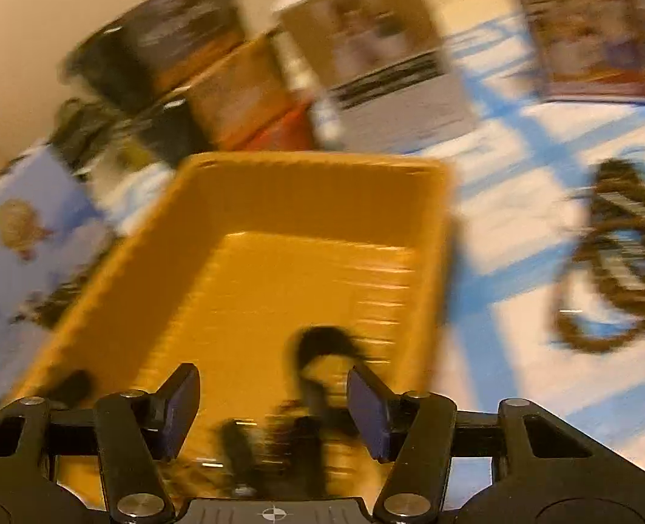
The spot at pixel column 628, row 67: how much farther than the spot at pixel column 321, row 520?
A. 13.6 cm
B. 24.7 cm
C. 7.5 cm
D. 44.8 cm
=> B
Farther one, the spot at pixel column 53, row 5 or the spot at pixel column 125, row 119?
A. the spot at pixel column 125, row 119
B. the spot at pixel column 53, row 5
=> B
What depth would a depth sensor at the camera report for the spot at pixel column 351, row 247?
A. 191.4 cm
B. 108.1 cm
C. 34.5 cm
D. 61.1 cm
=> C
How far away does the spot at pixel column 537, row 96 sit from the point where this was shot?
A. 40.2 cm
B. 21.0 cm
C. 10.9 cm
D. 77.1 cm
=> A
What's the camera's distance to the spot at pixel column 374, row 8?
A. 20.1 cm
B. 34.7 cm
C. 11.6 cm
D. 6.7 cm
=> B
